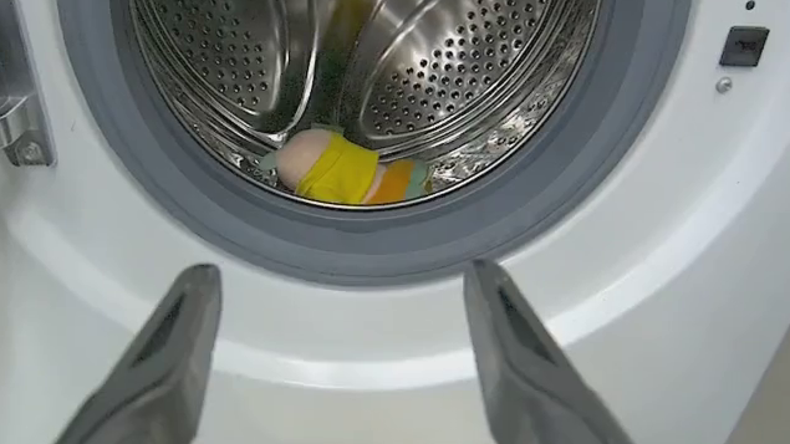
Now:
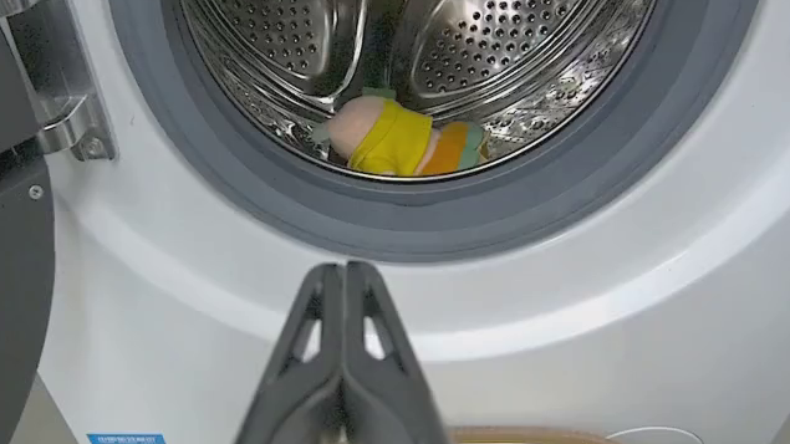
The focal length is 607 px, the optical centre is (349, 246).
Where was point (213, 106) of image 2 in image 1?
[158, 118]
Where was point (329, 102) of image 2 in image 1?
[278, 139]
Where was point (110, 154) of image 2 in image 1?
[47, 160]
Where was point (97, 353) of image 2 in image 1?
[18, 376]
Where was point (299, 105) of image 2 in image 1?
[248, 140]
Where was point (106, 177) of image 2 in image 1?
[42, 184]
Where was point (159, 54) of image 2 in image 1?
[106, 59]
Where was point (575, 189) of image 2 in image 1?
[514, 216]
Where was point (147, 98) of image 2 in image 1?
[90, 104]
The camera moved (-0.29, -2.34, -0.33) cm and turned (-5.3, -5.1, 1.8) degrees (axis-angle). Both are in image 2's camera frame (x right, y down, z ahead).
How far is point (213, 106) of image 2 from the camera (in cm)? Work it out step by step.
Same point in image 1: (158, 118)
Lens distortion: small
Corrected for the turn = (158, 118) rotated by (5.3, 5.1, -1.8) degrees = (207, 67)
Shift in y = 67 - 106 = -39 px
Pixels from centre = 67 - 246 = -179 px
Depth = (focal length · move down - pixels from centre · move ahead) / shift = (607 · (-2.34) - (-179) · (-0.33)) / (-39) = (-1420.38 - 59.07) / (-39) = -1479.45 / (-39) = 37.9 cm
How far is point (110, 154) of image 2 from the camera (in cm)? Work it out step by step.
Same point in image 1: (47, 160)
Lens distortion: small
Corrected for the turn = (47, 160) rotated by (5.3, 5.1, -1.8) degrees = (104, 115)
Shift in y = 115 - 154 = -39 px
Pixels from centre = 115 - 246 = -131 px
Depth = (focal length · move down - pixels from centre · move ahead) / shift = (607 · (-2.34) - (-131) · (-0.33)) / (-39) = (-1420.38 - 43.23) / (-39) = -1463.61 / (-39) = 37.5 cm
